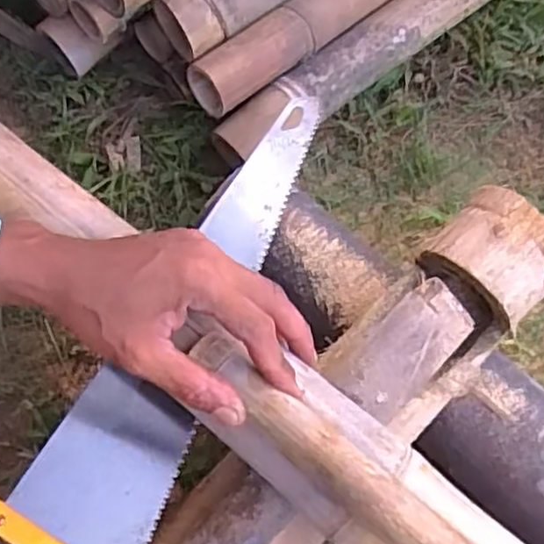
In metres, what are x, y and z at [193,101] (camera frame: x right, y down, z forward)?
(-0.084, -0.181, 0.716)

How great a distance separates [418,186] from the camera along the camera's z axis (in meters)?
0.718

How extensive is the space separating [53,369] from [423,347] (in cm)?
34.3

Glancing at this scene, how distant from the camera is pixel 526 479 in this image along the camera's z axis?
20.94 inches

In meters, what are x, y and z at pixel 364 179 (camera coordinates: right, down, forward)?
(0.096, -0.099, 0.726)

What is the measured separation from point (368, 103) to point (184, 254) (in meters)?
0.427

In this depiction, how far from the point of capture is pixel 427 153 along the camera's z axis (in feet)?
2.381

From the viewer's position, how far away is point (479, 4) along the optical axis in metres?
0.765

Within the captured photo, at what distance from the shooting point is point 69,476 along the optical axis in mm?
499

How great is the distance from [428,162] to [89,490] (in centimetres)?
46.1

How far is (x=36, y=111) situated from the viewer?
0.721 meters

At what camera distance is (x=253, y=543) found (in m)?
0.440

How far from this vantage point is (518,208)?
1.680ft

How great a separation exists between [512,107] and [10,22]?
1.848 feet

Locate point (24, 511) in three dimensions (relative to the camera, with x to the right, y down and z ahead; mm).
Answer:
(-169, 162, 470)

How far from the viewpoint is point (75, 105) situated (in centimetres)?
72.3
